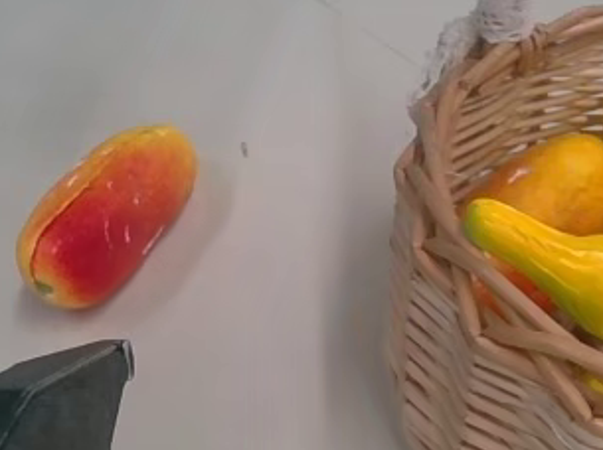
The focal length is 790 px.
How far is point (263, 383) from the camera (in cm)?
29.5
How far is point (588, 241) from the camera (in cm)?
21.5
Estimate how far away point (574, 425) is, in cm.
18.8
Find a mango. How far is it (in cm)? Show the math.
Position in the image: (95, 225)
Edge pixels: (66, 174), (149, 250)
Apparent size = sqrt((149 - 66)^2 + (250 - 174)^2) = 113 px
Real size ≈ 4.3 cm
Distance from the camera = focal length * real size / apparent size = 790 * 4.3 / 113 = 30.1 cm
